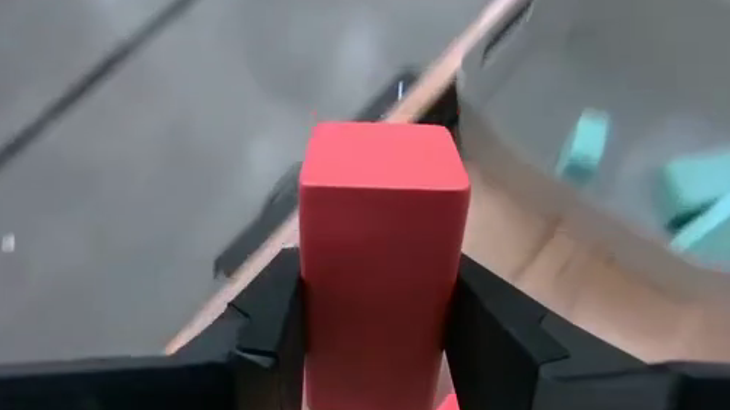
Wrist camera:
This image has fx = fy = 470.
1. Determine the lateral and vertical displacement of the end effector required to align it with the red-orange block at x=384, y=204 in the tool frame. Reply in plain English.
Getting the TCP in line with the red-orange block at x=384, y=204 takes 3 mm to the left and 26 mm up.
